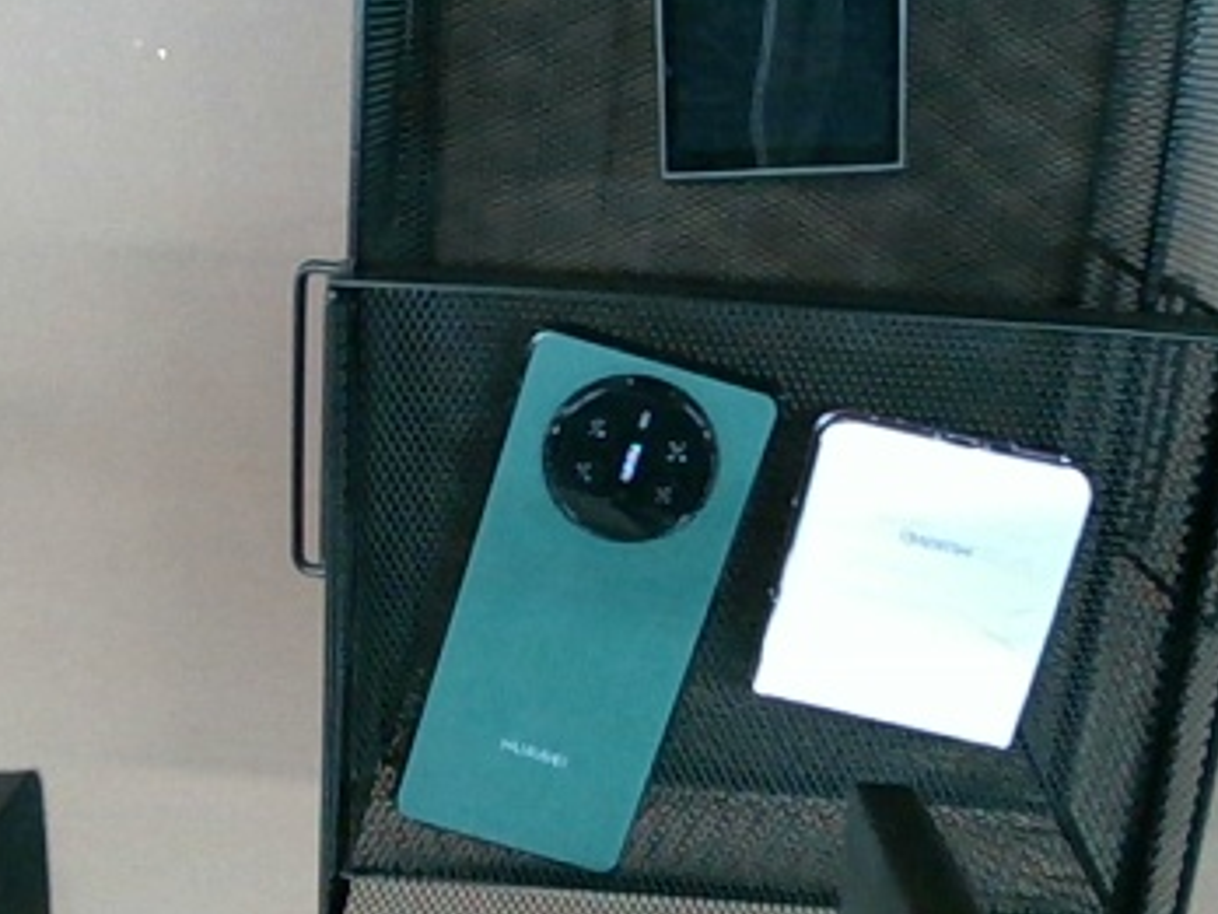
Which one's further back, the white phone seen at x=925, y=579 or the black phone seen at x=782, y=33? Between the black phone seen at x=782, y=33 and the white phone seen at x=925, y=579, the one that lies farther from the camera is the black phone.
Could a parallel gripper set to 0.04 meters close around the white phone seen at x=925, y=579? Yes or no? No.
